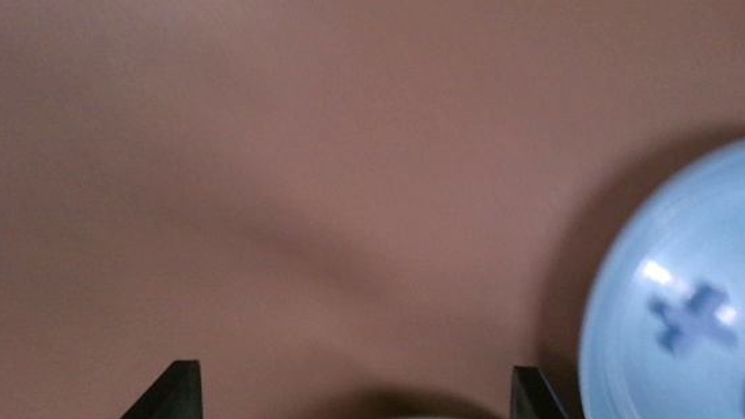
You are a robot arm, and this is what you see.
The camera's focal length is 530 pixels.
Robot, how far are your fingertips from the blue plate near (732, 229), in cm? Use a full sentence.
Answer: The distance from the fingertips to the blue plate near (732, 229) is 19.2cm.
